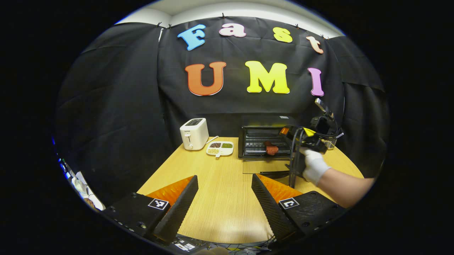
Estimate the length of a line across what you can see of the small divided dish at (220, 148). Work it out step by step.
True size ≈ 15.4 cm
Opposite edges: (206, 149), (233, 149)
Size in the image = 233 - 206 = 27 px
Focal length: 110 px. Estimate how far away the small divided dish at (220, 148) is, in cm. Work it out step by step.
Distance from the camera = focal length * true size / size in the image = 110 * 15.4 / 27 = 62.7 cm
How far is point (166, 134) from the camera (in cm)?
82.6
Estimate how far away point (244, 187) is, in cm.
37.1
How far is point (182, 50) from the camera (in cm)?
60.3
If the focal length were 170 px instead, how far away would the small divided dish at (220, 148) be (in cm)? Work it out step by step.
Distance from the camera = focal length * true size / size in the image = 170 * 15.4 / 27 = 97.0 cm
